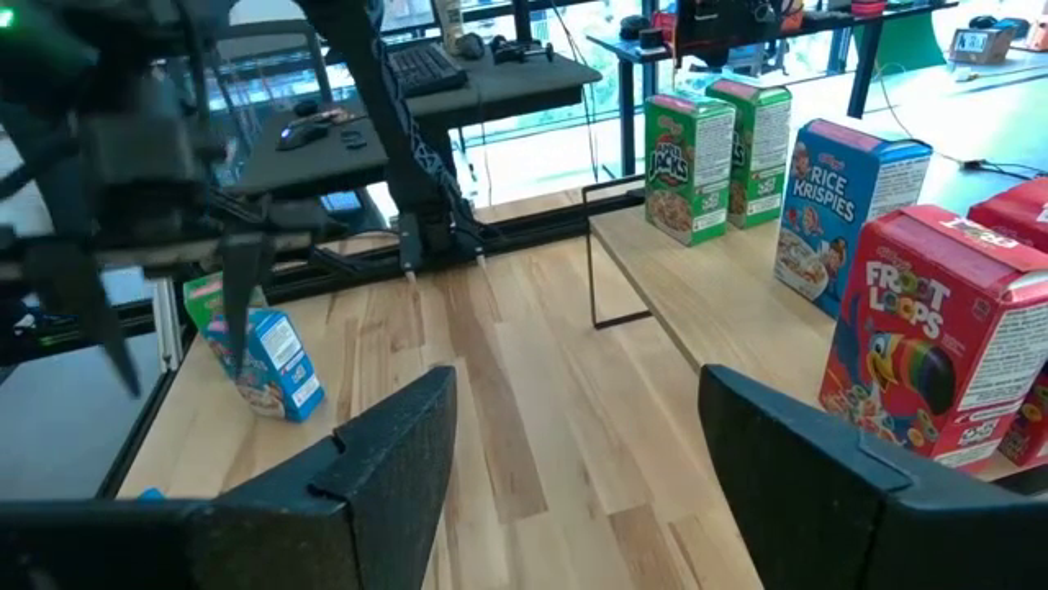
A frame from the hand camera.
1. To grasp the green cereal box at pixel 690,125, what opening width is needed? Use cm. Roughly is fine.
7cm
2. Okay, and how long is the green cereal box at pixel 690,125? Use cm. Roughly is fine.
13cm
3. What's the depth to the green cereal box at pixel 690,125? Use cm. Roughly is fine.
43cm
